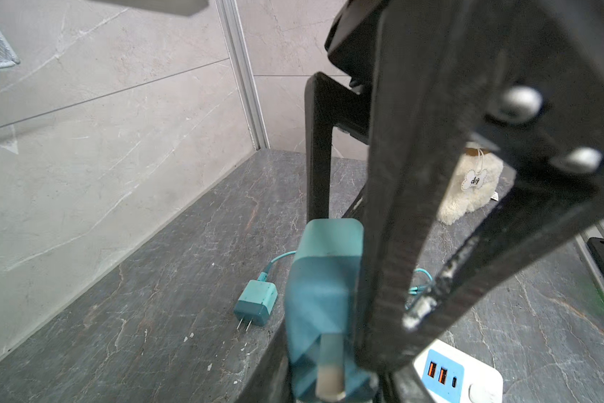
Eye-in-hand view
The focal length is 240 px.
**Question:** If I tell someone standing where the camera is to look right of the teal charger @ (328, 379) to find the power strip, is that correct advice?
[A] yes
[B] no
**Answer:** A

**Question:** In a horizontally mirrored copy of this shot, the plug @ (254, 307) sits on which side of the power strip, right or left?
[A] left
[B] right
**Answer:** B

